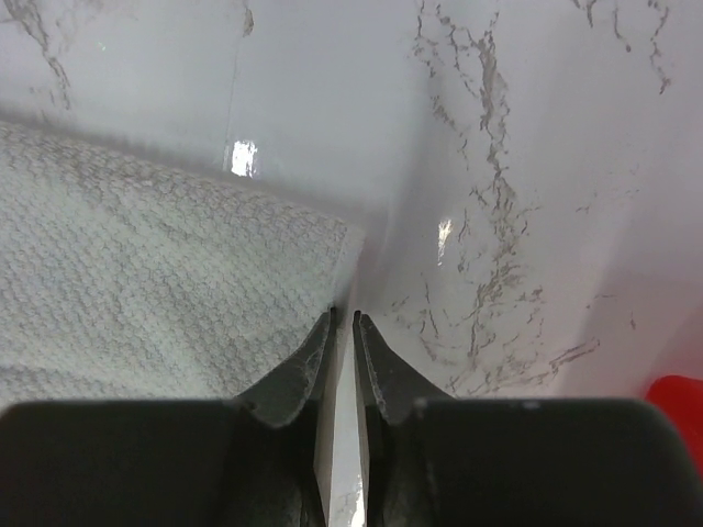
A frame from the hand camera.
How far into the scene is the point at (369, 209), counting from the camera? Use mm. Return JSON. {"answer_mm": 145}
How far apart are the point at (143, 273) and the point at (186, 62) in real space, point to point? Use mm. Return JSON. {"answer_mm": 73}
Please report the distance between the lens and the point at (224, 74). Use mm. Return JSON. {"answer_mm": 136}
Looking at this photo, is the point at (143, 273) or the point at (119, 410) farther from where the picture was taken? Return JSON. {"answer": "point at (143, 273)"}
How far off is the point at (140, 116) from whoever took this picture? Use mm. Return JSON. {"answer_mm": 142}
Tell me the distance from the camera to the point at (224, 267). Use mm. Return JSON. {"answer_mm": 151}
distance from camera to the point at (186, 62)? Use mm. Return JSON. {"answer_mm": 136}
